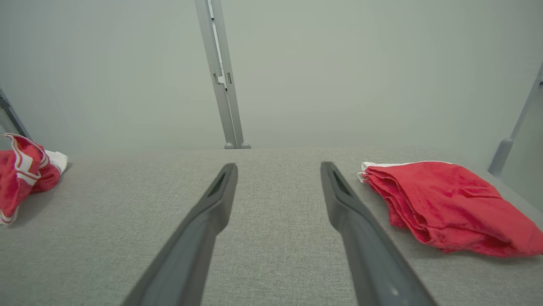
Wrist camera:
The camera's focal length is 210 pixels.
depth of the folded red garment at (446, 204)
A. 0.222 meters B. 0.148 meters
A.
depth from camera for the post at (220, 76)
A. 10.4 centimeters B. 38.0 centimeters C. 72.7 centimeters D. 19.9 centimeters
C.
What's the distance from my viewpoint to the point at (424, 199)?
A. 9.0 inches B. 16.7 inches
A.
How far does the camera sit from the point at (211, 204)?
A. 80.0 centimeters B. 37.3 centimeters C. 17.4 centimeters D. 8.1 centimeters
D.
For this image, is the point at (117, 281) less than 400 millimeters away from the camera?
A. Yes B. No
A.
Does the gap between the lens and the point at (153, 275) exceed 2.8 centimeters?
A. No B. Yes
B.
